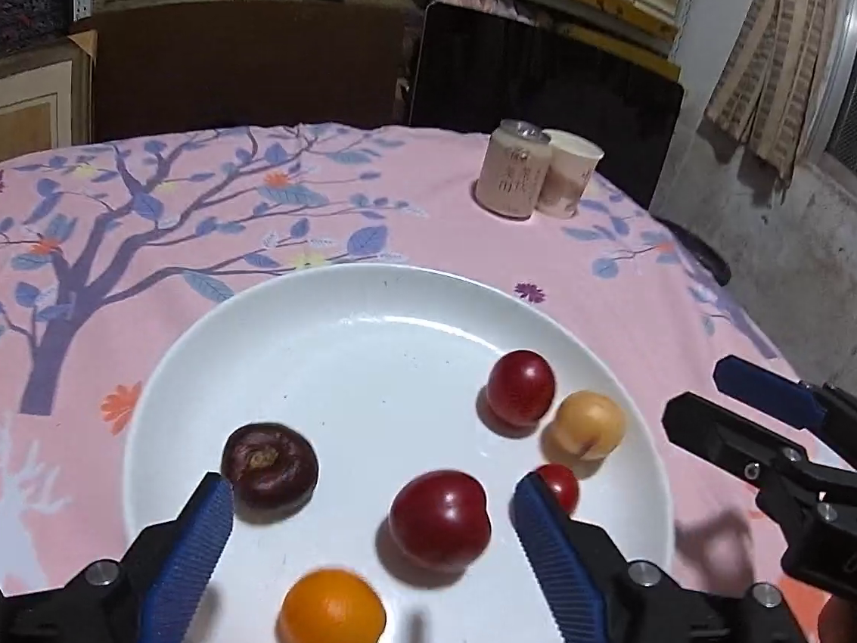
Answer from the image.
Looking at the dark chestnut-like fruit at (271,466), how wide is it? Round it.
The dark chestnut-like fruit at (271,466): about 4cm.
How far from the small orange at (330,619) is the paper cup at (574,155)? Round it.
Around 46cm.
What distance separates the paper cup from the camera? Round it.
The depth is 41cm.
